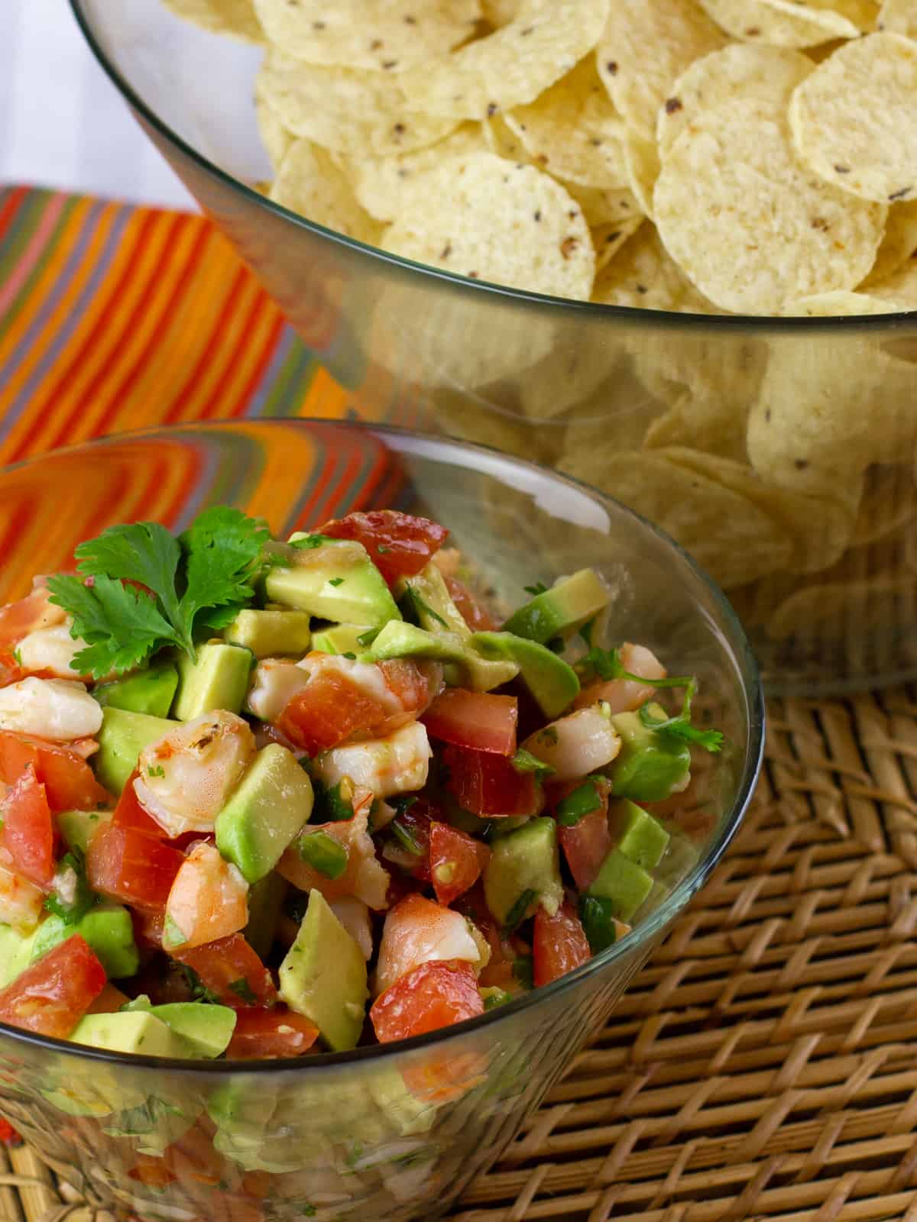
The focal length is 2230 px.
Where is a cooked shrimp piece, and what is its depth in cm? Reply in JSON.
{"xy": [193, 771], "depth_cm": 39.0}
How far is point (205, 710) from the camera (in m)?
0.400
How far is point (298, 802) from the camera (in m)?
0.394
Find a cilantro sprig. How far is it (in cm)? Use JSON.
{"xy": [158, 586], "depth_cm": 42.6}
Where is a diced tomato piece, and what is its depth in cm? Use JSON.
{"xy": [390, 539], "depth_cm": 44.3}
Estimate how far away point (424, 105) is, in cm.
53.8
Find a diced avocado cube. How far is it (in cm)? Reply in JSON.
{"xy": [327, 977], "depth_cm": 38.1}
